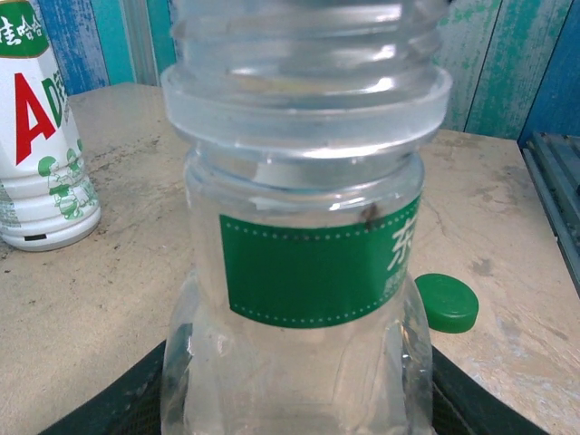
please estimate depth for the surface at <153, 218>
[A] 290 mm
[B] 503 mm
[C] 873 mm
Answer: [A] 290 mm
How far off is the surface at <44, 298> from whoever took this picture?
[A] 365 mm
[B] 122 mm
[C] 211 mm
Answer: [C] 211 mm
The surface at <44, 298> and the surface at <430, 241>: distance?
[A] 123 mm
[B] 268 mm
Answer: [B] 268 mm
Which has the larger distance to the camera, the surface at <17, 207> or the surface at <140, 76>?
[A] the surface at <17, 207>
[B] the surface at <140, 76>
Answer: [B] the surface at <140, 76>
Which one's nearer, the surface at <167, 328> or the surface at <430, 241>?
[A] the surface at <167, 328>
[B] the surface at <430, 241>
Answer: [A] the surface at <167, 328>
